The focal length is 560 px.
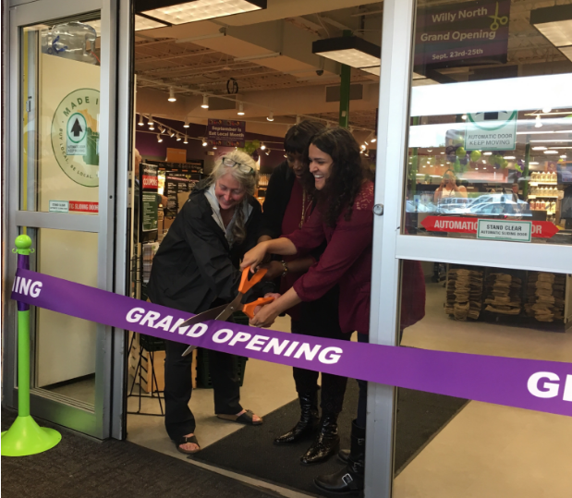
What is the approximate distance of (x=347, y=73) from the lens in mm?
8906

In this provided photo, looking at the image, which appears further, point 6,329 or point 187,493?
point 6,329

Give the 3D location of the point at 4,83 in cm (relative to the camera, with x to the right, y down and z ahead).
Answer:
(-176, -103, 352)

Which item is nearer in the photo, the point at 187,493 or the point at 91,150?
the point at 187,493

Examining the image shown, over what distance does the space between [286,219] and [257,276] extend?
0.53 m

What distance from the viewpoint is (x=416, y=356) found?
6.73ft

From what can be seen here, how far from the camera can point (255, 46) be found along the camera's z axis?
26.9 feet

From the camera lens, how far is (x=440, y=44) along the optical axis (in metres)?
2.16

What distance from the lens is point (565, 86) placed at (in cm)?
192

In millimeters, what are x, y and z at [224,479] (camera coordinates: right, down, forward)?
(-302, 1121, 2750)

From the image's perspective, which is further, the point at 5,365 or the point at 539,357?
the point at 5,365

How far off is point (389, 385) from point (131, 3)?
228 cm

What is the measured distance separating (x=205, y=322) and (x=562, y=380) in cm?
151

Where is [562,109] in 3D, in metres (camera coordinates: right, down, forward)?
(0.94, -0.47, 1.92)

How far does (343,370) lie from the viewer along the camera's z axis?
2197 mm

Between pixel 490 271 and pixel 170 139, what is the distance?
623 inches

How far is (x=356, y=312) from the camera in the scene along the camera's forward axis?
8.96ft

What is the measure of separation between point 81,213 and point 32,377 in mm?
1156

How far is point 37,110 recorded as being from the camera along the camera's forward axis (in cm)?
349

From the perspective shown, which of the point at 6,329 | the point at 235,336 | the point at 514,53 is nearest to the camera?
the point at 514,53

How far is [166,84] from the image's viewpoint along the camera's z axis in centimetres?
1305

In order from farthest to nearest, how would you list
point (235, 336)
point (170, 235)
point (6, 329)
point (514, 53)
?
point (6, 329), point (170, 235), point (235, 336), point (514, 53)

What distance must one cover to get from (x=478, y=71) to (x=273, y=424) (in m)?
2.44
